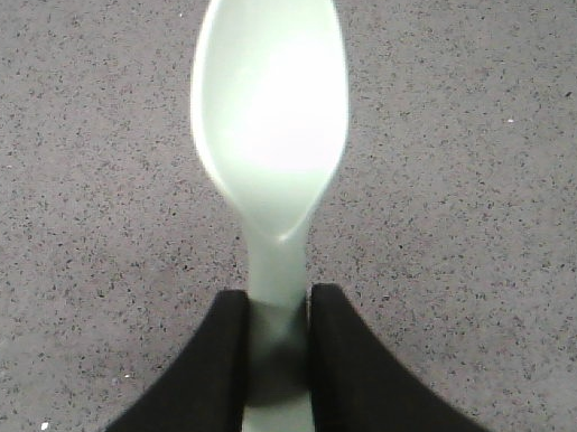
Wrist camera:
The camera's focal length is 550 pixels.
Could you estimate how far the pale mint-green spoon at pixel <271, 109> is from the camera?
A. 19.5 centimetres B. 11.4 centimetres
B

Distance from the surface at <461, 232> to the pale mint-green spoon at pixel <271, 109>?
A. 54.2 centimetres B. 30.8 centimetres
B

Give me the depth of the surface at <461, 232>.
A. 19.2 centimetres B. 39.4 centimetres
B

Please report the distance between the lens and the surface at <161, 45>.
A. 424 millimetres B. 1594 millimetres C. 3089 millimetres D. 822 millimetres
A

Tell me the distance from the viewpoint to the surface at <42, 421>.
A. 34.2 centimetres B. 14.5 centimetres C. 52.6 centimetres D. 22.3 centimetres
A

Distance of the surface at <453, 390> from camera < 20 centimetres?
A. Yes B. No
B

